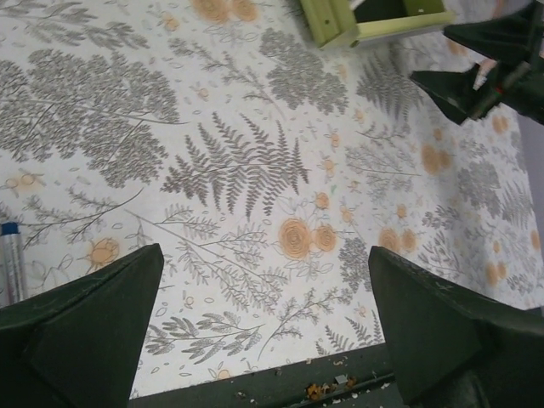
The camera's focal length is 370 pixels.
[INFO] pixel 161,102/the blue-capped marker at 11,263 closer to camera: The blue-capped marker at 11,263
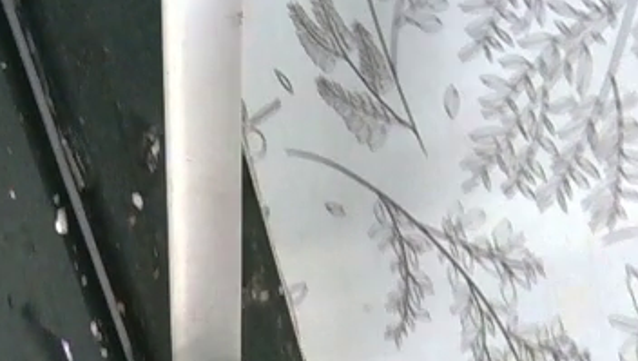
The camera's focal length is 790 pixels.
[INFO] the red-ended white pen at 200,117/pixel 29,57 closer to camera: The red-ended white pen at 200,117
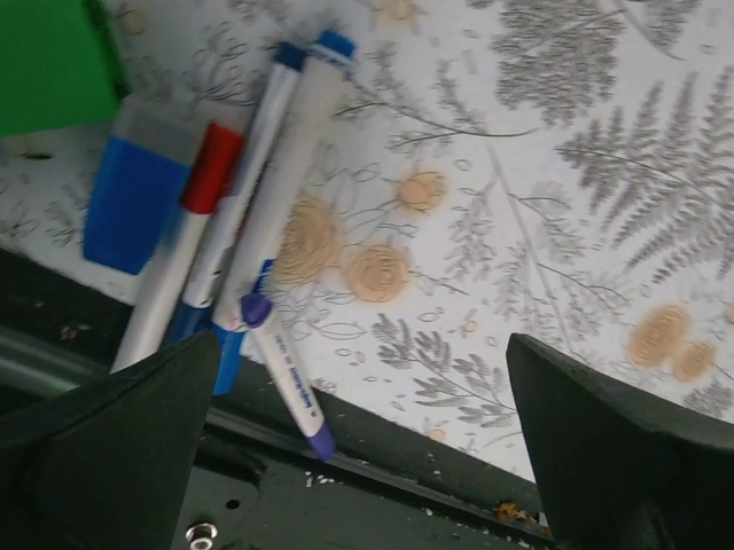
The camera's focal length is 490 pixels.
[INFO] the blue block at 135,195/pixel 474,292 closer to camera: The blue block at 135,195
